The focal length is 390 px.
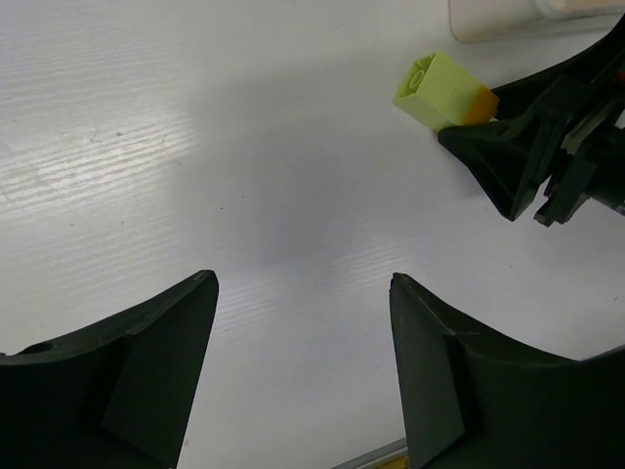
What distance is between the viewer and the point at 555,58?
0.965 ft

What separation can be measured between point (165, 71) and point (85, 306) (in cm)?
16.0

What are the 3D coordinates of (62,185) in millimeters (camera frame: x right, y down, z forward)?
(-153, -32, 231)

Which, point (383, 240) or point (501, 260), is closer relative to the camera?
point (383, 240)

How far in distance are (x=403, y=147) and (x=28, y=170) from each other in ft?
0.799

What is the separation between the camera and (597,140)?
15.7cm

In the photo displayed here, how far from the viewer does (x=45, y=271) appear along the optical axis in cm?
24.1

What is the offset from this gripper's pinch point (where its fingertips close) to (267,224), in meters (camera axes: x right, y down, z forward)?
(-0.026, -0.026, 0.121)

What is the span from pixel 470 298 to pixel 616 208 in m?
0.164

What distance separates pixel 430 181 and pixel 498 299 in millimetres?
133

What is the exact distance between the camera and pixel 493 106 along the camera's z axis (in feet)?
0.850

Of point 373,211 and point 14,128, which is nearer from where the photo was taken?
point 14,128

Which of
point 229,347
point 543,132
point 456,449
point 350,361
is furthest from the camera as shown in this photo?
point 350,361

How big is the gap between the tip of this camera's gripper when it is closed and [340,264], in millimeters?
146

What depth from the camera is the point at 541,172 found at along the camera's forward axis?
0.185 metres

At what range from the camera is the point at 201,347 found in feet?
0.435

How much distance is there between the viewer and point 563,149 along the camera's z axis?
0.571ft

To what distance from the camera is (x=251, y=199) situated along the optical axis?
0.263 metres

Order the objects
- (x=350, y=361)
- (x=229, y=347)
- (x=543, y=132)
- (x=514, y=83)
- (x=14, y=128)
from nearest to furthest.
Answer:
(x=543, y=132) < (x=14, y=128) < (x=514, y=83) < (x=229, y=347) < (x=350, y=361)

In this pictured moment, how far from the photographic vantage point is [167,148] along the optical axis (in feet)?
0.791

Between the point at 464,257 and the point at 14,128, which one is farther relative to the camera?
the point at 464,257

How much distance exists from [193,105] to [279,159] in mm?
64

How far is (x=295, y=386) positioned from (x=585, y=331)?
29.8 cm

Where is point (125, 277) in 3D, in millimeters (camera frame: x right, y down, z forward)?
(-125, 27, 255)

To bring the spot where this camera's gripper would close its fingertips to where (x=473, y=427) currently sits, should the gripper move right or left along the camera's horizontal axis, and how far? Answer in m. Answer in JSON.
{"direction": "right", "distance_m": 0.034}

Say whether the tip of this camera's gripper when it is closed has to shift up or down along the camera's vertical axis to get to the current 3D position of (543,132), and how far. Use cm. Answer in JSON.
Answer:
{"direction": "up", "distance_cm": 6.3}

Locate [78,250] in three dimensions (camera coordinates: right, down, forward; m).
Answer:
(-0.150, 0.008, 0.243)
